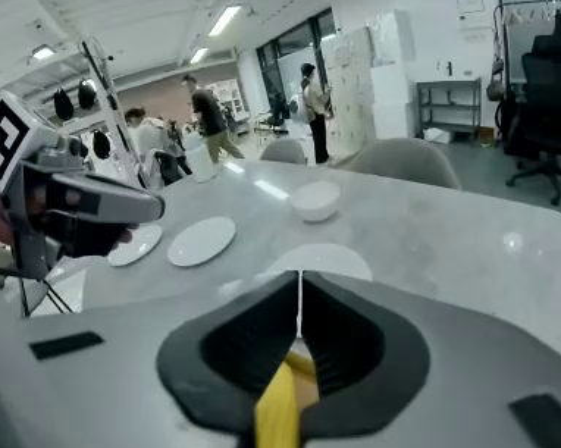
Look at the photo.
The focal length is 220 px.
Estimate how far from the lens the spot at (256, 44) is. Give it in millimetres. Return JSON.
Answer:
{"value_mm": 3944}
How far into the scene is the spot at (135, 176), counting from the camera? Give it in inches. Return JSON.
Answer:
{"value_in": 49.5}
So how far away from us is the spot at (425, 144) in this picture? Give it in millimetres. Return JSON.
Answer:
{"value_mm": 472}
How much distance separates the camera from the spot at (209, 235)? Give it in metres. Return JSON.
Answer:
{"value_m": 0.495}
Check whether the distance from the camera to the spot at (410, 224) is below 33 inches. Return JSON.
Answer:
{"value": true}
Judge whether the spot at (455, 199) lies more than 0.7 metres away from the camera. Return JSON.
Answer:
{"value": false}
